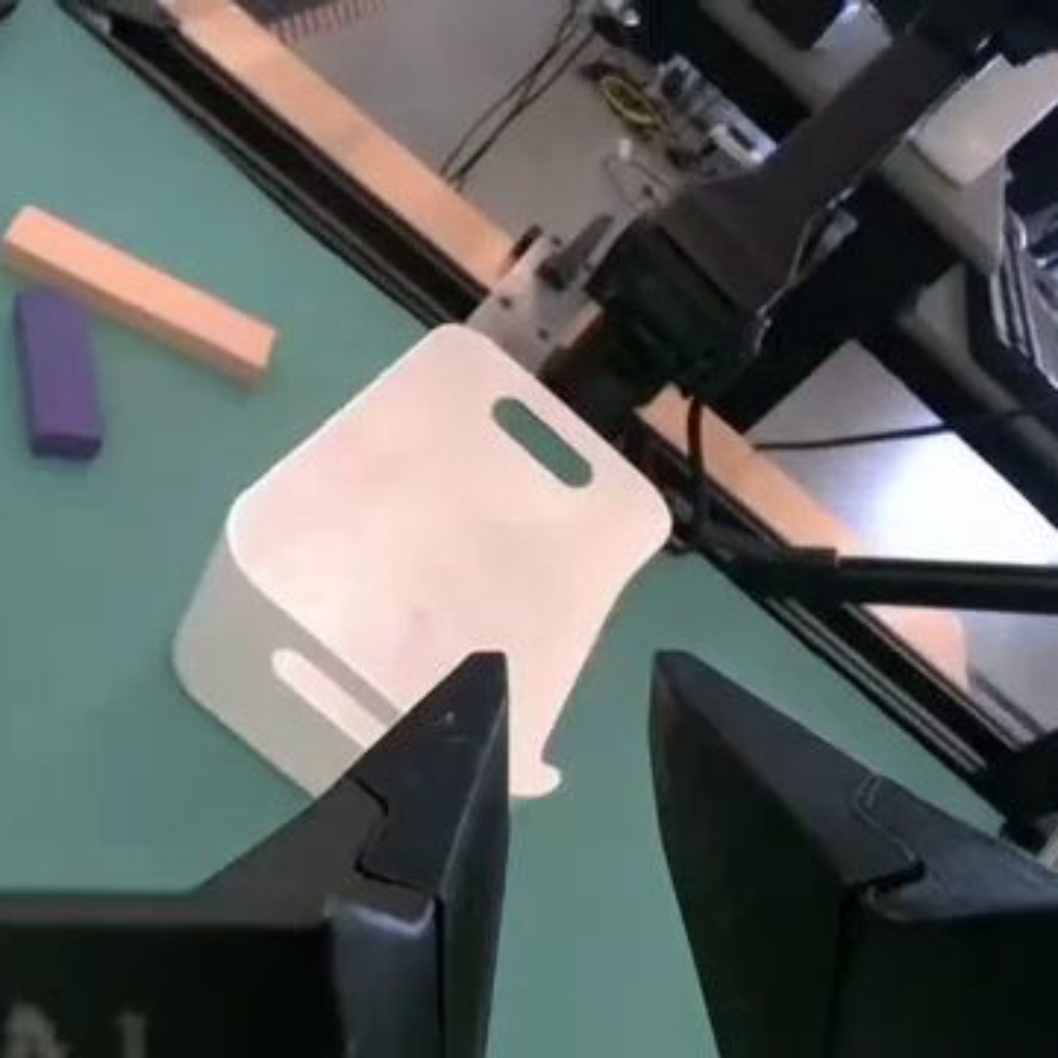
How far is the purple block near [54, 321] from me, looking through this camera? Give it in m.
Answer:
I'd estimate 0.382 m.
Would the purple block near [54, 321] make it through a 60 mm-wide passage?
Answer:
yes
